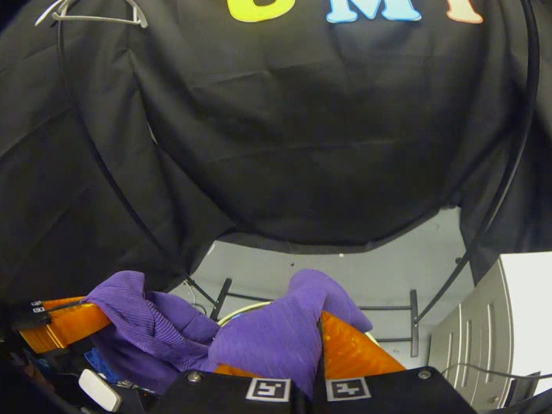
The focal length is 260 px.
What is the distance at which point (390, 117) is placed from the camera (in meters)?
0.851

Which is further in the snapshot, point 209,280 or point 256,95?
point 209,280

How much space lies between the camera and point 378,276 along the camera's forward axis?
1.190 metres

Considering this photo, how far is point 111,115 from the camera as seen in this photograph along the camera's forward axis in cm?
97.4

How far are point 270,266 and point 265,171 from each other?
0.638 meters

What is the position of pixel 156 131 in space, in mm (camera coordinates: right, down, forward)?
(-618, -419, 1111)

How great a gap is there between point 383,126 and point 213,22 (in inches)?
34.81

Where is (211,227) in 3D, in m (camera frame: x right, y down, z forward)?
(-0.417, 0.153, 1.564)

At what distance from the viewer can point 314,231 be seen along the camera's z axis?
138.4 cm

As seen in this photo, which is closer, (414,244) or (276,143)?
(276,143)

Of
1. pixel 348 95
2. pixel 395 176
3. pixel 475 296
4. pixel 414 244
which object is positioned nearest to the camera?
pixel 475 296

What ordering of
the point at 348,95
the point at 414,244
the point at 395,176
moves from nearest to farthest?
the point at 348,95 < the point at 395,176 < the point at 414,244

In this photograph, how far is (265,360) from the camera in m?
0.096

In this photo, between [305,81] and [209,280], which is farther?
[209,280]

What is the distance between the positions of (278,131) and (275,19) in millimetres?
543

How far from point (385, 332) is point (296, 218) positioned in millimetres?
802

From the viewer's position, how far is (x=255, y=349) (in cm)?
10.3

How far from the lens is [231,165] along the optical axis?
1.164m

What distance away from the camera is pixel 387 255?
127.6 cm

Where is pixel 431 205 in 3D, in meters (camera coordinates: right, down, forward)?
(0.831, -0.003, 1.154)

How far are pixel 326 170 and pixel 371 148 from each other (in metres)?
0.232

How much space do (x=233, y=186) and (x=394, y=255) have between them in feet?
3.215

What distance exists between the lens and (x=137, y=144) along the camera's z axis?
1150 mm
